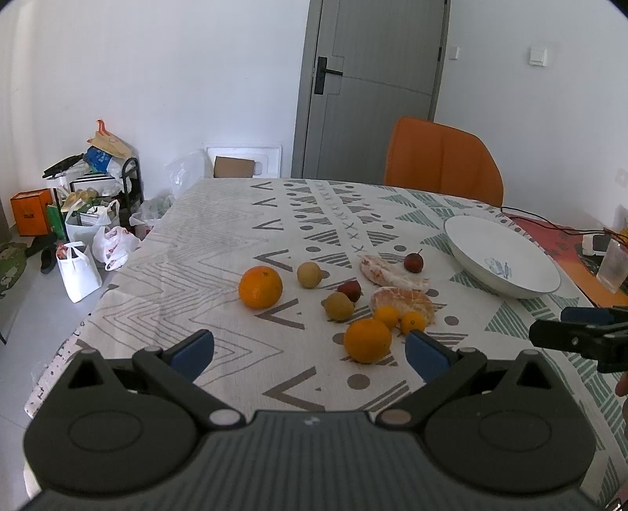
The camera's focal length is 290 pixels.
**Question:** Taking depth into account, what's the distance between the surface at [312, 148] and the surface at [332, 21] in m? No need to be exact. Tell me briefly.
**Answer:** About 0.8 m apart.

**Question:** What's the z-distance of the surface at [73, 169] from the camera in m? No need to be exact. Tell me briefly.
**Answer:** Somewhere near 1.3 m.

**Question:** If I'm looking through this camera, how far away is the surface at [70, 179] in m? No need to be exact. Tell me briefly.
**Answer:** It's about 1.3 m away.

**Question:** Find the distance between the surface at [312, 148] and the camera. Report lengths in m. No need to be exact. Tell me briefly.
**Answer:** Roughly 1.7 m from the viewpoint.

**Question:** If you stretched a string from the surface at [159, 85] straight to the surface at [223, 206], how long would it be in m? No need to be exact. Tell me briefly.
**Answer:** My estimate is 1.5 m.

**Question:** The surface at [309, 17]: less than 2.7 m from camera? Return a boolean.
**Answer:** true

